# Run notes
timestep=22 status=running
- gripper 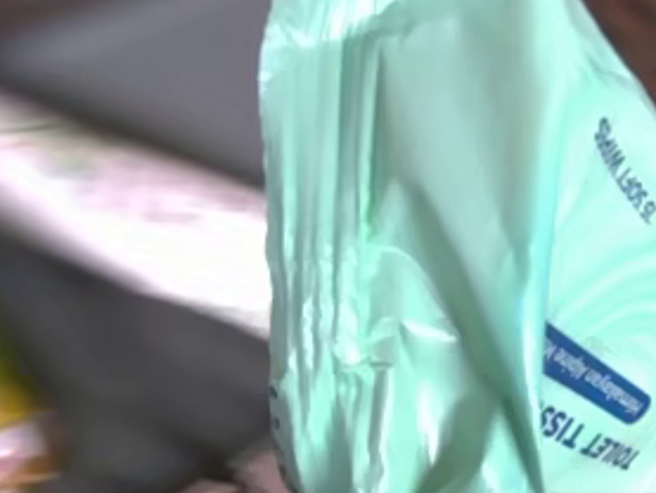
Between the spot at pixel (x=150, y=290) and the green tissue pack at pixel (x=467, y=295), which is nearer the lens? green tissue pack at pixel (x=467, y=295)
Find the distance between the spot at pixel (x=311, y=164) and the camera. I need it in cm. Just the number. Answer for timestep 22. 8.1
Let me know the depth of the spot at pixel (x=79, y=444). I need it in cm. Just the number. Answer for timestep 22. 36.8
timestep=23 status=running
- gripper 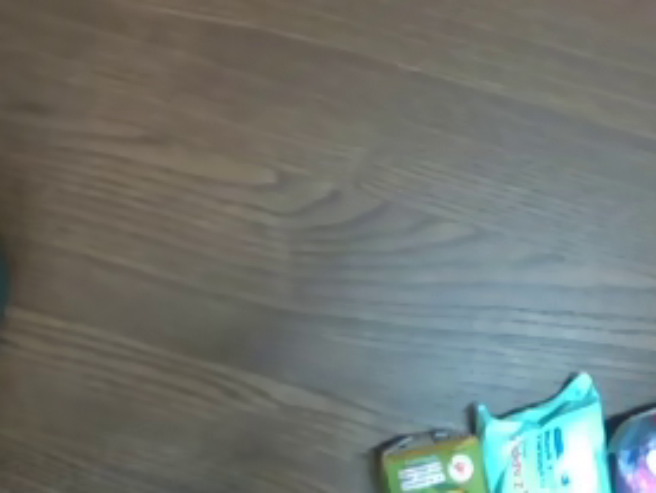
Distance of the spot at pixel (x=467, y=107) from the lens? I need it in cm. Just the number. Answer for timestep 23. 49.3
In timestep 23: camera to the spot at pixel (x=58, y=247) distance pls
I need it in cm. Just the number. 48.1
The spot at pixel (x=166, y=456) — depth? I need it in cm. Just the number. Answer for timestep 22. 37.4
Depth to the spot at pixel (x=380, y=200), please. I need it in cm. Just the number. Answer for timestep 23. 48.3
